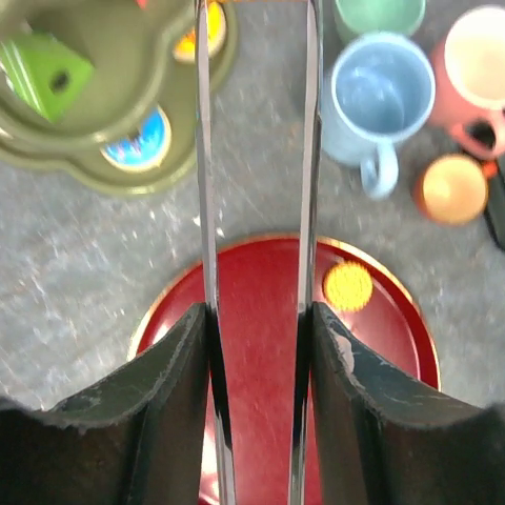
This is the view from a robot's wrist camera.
<question>Sliding the camera sideways to get the orange cup out of the shot quickest, which way should it move, right or left?</question>
<answer>left</answer>
<question>To centre the pink mug, which direction would be productive to pan, right or left?</question>
<answer>right</answer>
